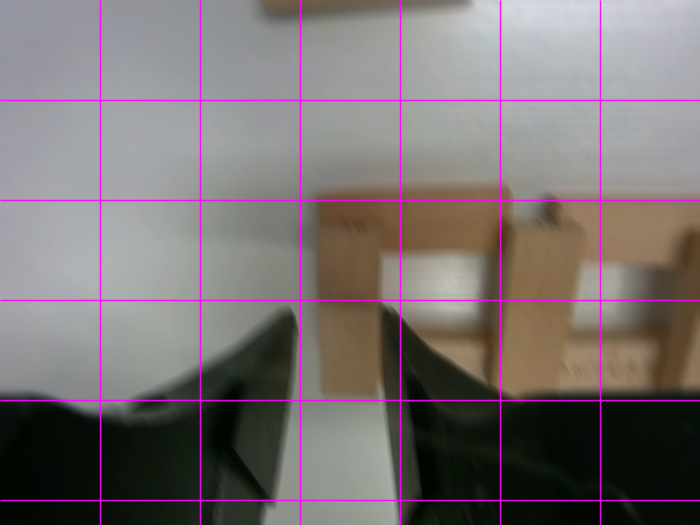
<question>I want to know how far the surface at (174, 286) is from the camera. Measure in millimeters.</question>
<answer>210</answer>
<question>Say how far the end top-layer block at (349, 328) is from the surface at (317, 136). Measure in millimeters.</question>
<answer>79</answer>
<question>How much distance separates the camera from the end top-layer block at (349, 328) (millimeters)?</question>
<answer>174</answer>
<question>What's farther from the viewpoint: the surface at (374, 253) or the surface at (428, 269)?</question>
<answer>surface at (428, 269)</answer>
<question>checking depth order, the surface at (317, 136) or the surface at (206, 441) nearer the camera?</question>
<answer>surface at (206, 441)</answer>
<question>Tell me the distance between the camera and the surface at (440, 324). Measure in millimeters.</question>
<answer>200</answer>
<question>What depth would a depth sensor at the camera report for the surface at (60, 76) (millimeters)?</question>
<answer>180</answer>
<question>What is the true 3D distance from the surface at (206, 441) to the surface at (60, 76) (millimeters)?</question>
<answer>188</answer>
